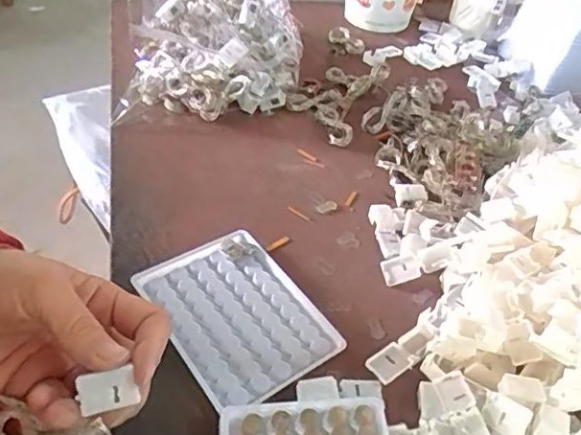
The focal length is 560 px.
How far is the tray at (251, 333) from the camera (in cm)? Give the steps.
Edge pixels: (195, 248), (287, 386)
Real size ~ 11.5 cm
Apparent size = sqrt((287 - 195)**2 + (386 - 248)**2) = 166 px
Distance from the camera = focal length * real size / apparent size = 560 * 11.5 / 166 = 38.8 cm
